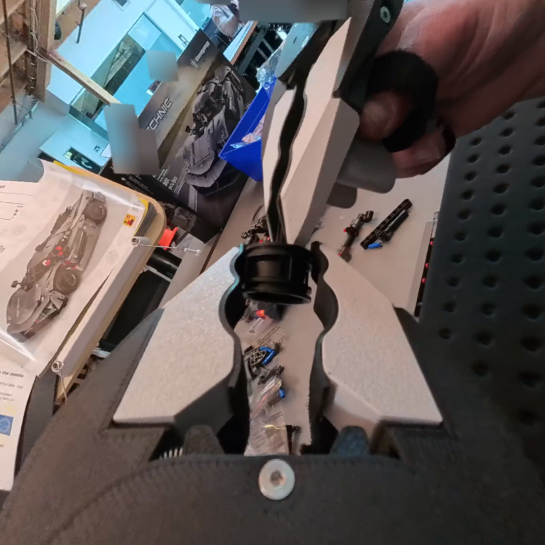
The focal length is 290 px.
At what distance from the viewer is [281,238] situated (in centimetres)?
13.2

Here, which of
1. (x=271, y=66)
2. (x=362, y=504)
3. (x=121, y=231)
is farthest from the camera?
(x=271, y=66)

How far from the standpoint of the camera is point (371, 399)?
0.212 feet

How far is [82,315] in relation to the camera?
398 mm

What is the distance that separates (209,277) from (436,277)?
20.4cm

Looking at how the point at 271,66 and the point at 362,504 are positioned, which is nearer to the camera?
the point at 362,504

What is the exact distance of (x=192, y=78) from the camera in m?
0.66

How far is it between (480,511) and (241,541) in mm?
39

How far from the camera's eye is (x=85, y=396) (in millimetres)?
67

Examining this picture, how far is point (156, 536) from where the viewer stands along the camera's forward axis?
4.3 centimetres

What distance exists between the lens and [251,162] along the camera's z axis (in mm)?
594

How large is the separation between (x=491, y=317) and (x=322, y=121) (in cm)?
17.7

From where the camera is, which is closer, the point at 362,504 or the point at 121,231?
the point at 362,504

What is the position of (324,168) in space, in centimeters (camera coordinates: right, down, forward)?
(2.1, -4.3, 11.9)

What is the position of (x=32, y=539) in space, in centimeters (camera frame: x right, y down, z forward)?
(-3.8, 4.2, 4.6)

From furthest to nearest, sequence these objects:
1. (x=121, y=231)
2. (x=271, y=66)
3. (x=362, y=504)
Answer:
(x=271, y=66) → (x=121, y=231) → (x=362, y=504)

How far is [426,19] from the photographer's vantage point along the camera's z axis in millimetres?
136

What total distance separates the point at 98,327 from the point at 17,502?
412 millimetres

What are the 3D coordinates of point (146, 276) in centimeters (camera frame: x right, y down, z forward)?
(-62.5, 1.7, 145.4)

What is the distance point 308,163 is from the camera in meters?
0.12

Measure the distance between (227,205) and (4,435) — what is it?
21.89 inches

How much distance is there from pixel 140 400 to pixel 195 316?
29 millimetres
